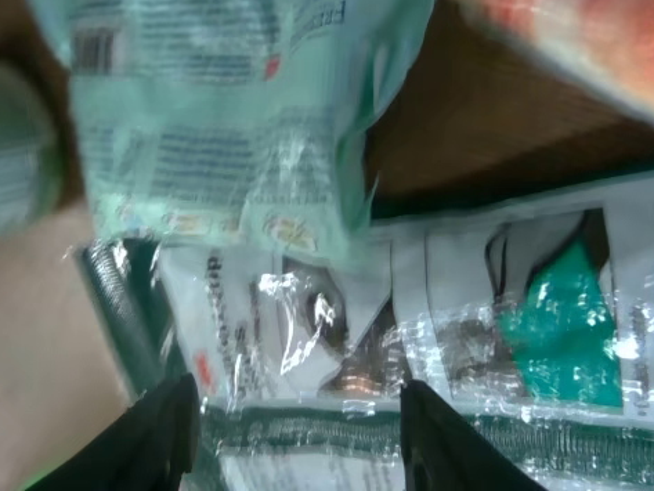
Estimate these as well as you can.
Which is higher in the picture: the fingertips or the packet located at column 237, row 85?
The packet located at column 237, row 85.
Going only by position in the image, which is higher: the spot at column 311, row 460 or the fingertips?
The fingertips.
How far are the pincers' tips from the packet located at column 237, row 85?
Approximately 2.8 inches.
